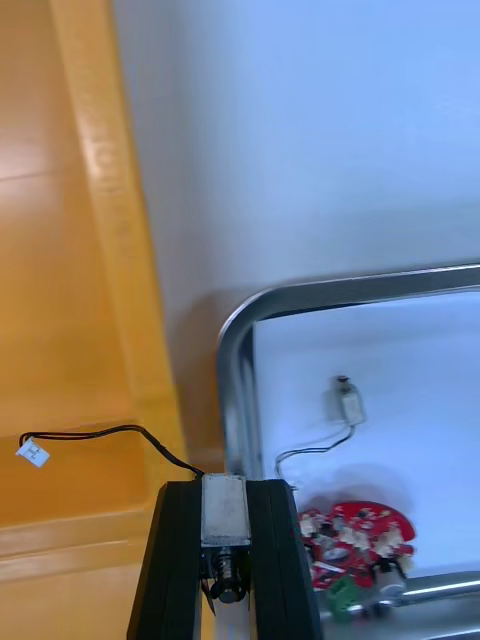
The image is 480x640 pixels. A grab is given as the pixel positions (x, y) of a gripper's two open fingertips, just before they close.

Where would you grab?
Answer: [[318, 401], [374, 390]]

